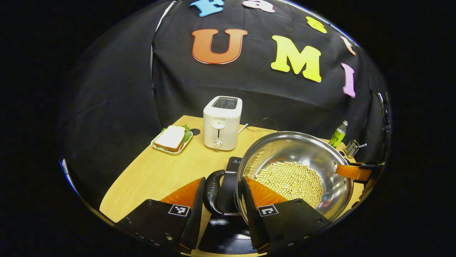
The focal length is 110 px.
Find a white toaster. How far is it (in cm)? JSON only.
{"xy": [223, 108], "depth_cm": 37.2}
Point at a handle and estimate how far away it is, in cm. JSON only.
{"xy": [211, 195], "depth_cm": 10.9}
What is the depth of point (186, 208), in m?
0.064
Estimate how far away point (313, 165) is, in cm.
21.4
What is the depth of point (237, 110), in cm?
36.1
